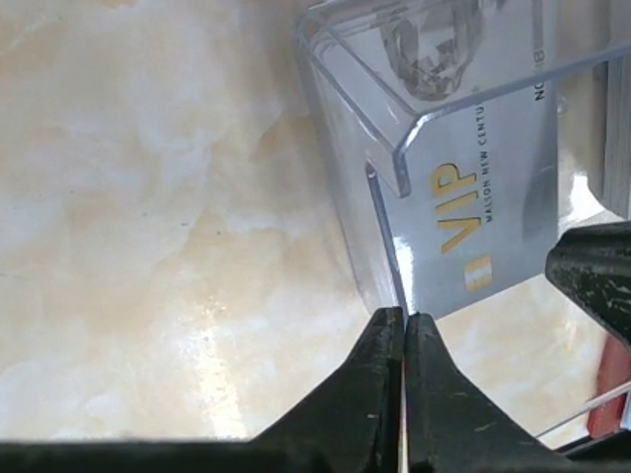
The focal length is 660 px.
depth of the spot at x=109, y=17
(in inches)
It's roughly 5.4 inches from the lens.

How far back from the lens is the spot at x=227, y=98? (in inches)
I'd estimate 6.0 inches.

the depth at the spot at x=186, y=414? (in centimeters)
The spot at x=186, y=414 sits about 20.1 centimeters away.

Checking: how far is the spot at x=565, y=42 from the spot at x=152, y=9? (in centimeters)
Roughly 10.1 centimeters in a straight line.

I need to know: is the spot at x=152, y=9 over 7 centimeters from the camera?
yes

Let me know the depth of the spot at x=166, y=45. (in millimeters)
Roughly 142 millimeters from the viewpoint.

